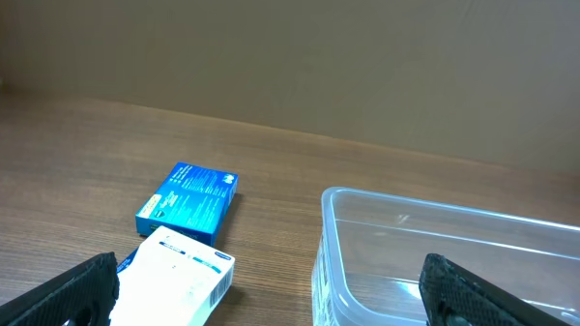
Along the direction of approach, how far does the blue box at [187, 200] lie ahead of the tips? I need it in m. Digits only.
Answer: 0.224
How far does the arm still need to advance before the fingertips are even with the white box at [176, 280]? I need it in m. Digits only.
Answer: 0.104
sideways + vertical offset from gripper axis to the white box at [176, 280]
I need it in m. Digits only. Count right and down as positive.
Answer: [-0.073, 0.118]
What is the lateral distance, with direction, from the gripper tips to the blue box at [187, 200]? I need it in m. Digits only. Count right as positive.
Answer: -0.095
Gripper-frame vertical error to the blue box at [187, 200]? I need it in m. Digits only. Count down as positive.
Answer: 0.125
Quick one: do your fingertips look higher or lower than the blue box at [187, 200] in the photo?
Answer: lower
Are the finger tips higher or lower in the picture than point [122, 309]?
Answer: higher
